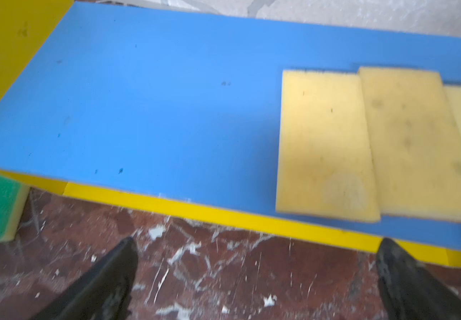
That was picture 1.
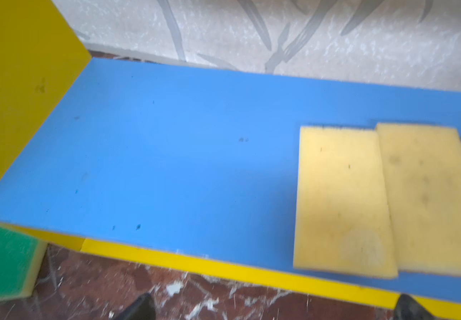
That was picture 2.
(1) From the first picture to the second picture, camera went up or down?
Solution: Up.
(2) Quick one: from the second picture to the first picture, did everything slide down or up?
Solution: Up.
